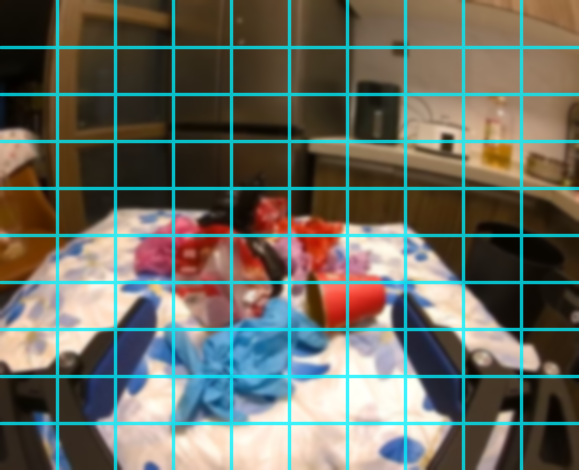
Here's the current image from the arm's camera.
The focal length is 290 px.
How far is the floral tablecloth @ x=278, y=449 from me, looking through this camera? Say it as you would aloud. Nineteen centimetres
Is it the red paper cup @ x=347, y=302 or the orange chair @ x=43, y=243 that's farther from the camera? The orange chair
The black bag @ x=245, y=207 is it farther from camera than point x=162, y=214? No
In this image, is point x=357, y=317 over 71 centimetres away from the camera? No
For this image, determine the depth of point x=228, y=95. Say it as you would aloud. One hundred five centimetres
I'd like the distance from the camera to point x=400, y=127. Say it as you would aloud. One hundred thirty-seven centimetres
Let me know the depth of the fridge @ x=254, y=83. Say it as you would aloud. Ninety-nine centimetres
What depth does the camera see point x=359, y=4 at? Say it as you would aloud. One hundred eight centimetres
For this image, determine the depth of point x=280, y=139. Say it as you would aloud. One hundred three centimetres
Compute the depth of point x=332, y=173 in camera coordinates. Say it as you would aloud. One hundred eleven centimetres
